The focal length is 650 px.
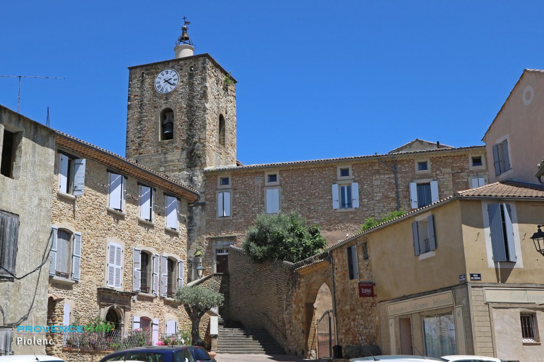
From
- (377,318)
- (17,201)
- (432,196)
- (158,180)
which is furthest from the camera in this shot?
(432,196)

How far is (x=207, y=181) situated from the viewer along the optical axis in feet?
123

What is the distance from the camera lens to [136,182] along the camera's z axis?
24609 millimetres

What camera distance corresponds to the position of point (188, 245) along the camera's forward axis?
3684 cm

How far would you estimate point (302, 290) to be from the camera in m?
25.2

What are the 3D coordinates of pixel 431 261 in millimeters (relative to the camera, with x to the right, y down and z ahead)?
(4462, 2250, 18281)

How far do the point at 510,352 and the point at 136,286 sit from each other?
12860mm

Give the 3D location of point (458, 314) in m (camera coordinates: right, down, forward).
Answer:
(4.84, 3.47, 16.98)

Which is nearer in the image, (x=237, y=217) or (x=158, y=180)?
(x=158, y=180)

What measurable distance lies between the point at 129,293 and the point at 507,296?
1256cm

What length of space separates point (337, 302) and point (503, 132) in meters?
8.16

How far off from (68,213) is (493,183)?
44.2 feet

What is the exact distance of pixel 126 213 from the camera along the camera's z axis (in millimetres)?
23766

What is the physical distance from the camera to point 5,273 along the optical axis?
16328 millimetres

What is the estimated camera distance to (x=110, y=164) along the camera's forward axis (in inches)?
908

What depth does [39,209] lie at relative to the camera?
17.9 meters

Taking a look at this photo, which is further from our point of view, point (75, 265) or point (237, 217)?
point (237, 217)

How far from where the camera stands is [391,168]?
35.2 meters

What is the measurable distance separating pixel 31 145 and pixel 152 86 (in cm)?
2362

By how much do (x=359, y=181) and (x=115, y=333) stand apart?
18072 mm

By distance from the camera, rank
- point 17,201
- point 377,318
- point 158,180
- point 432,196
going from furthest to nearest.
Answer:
point 432,196 → point 158,180 → point 377,318 → point 17,201

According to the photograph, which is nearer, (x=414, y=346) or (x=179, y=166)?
(x=414, y=346)

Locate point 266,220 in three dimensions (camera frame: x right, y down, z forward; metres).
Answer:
(-0.26, 1.81, 30.38)
